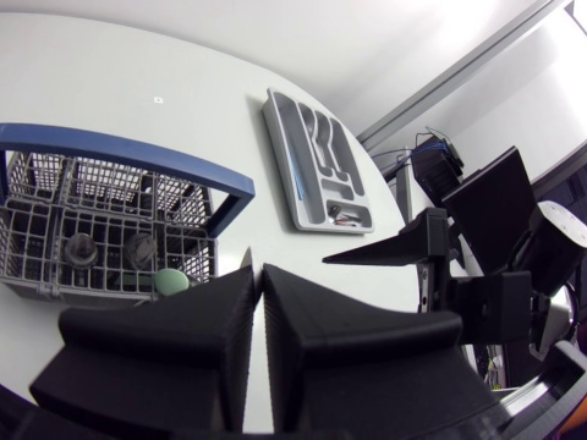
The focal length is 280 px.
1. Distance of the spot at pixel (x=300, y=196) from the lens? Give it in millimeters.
597 mm.
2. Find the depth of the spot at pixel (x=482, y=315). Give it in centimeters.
14.4 cm.
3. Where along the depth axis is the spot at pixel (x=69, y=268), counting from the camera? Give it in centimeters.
17.2 cm.
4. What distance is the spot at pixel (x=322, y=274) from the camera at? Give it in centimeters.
54.8 cm.
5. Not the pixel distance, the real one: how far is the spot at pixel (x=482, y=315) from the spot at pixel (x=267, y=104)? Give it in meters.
0.619 m.
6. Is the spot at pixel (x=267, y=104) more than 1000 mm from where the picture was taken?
Nope.
